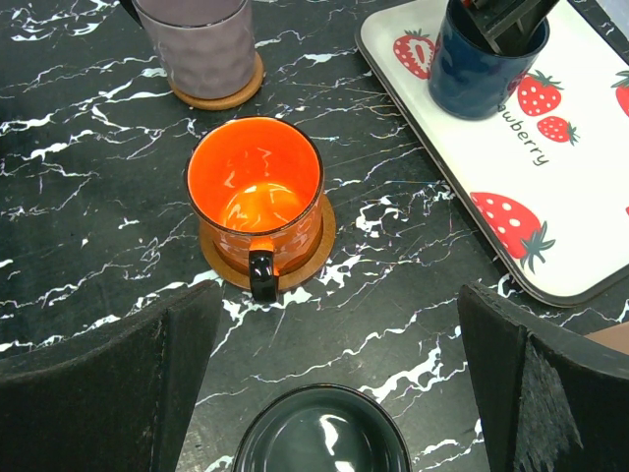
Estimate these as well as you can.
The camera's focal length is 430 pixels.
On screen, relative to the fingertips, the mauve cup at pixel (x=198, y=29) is higher.
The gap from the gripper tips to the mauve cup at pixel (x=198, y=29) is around 26.6 centimeters.
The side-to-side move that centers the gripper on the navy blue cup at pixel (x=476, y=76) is 11.1 centimeters right.
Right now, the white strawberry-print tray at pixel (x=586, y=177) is 35.1 centimeters from the gripper tips.
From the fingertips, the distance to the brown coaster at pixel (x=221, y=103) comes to 30.5 centimeters.
